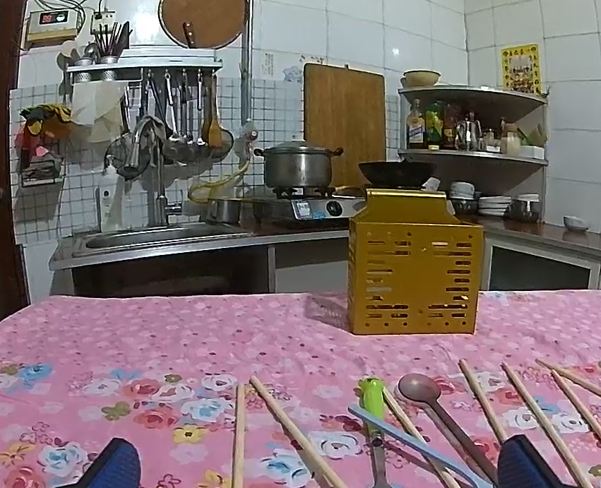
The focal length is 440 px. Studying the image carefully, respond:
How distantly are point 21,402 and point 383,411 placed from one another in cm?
31.7

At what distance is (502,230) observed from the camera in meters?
1.564

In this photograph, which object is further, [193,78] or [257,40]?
[257,40]

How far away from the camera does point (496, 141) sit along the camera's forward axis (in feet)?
6.439

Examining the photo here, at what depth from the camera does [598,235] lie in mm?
1640

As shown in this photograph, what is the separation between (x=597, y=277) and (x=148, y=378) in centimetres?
138.4

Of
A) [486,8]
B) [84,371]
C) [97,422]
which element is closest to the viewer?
[97,422]

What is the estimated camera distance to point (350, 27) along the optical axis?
76.75 inches

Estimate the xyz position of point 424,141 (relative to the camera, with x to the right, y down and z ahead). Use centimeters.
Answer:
(60.4, -52.5, 208.0)

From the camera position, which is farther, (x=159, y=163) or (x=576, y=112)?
(x=576, y=112)

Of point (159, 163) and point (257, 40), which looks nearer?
point (159, 163)

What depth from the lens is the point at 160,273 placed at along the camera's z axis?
3.936 feet

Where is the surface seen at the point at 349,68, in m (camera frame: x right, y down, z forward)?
(0.223, -0.837, 1.946)

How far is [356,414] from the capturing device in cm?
29.7

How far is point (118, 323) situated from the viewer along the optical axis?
0.530 meters

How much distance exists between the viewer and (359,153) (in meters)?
2.015

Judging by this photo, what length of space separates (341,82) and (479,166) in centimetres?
88.4

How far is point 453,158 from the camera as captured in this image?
222.2cm

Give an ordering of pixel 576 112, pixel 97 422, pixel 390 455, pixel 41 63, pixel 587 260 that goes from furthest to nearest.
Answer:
pixel 576 112, pixel 41 63, pixel 587 260, pixel 97 422, pixel 390 455

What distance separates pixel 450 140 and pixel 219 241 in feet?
4.439

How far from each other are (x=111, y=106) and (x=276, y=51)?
2.517 ft

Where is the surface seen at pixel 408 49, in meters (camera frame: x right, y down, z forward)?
(0.553, -1.053, 2.118)

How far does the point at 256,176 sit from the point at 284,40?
641mm
